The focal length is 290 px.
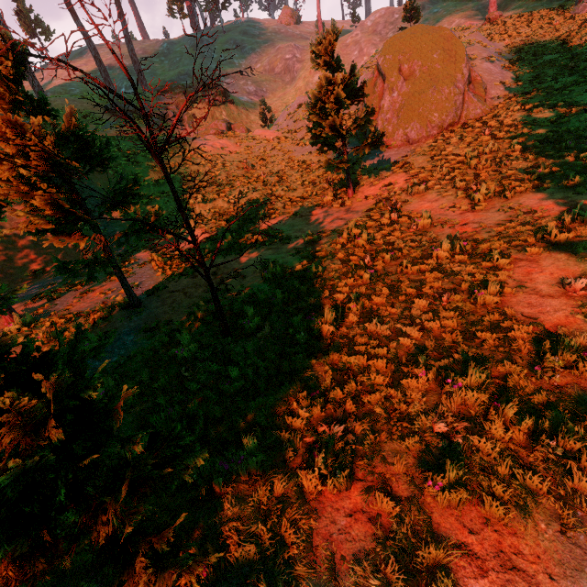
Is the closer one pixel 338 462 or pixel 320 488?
pixel 320 488

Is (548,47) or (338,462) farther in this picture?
(548,47)

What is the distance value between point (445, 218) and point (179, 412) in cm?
920

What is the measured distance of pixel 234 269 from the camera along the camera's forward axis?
376 inches

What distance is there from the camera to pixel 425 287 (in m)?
6.46

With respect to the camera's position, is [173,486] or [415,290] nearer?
[173,486]

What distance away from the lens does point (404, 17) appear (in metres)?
25.7

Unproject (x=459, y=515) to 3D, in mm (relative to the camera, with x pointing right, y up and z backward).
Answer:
(1760, -2365, -3121)

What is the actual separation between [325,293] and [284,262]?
2.54m

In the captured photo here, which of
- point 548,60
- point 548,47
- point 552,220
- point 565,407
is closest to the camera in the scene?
point 565,407

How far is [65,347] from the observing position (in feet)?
23.6

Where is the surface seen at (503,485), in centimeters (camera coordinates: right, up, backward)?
(235, -216, -330)

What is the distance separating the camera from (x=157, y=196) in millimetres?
16391

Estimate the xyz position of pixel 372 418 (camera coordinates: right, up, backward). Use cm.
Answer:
(114, -180, -421)

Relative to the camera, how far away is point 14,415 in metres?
1.56

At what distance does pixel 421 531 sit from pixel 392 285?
4.66 metres

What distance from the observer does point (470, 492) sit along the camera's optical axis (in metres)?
3.29

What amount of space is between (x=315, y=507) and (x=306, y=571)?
0.57m

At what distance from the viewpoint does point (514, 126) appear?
11.9 meters

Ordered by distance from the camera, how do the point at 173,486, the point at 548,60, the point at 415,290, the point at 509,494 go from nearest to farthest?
the point at 173,486, the point at 509,494, the point at 415,290, the point at 548,60

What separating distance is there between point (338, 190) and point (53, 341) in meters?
12.7

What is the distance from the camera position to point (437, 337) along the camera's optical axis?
5270 millimetres

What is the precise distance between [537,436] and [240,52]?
65280 millimetres
